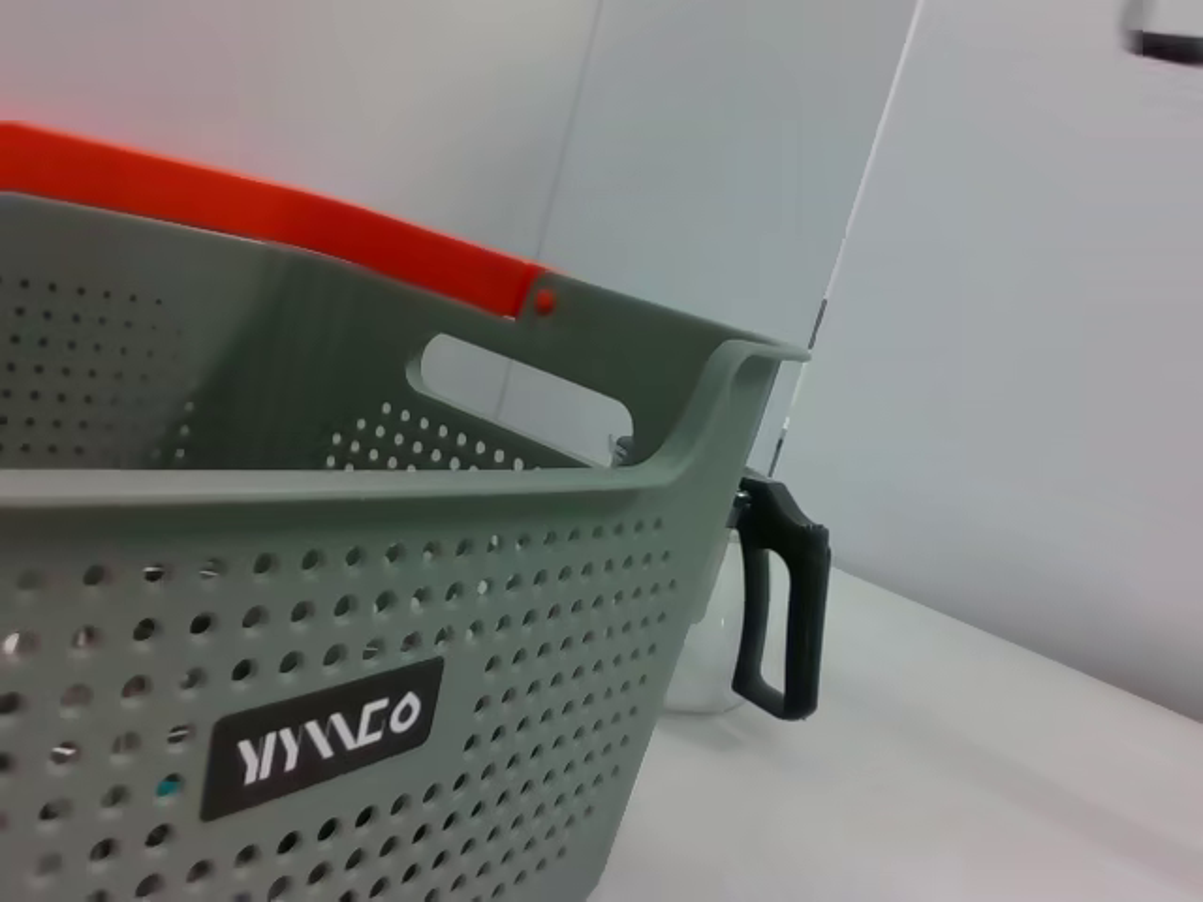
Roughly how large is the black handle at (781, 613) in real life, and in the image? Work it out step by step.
Physical size ≈ 10.9 cm
Opposite edges: (779, 718), (785, 487)
Size in pixels = √((785 - 779)² + (718 - 487)²) = 231 px
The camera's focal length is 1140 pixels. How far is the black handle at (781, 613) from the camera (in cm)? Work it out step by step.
Distance from the camera = focal length · physical size / size in pixels = 1140 · 10.9 / 231 = 53.8 cm
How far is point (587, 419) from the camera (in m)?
0.741
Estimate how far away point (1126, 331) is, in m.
0.833
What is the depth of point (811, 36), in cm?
77.4
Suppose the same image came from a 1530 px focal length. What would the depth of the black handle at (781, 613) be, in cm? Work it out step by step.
Distance from the camera = focal length · physical size / size in pixels = 1530 · 10.9 / 231 = 72.2 cm
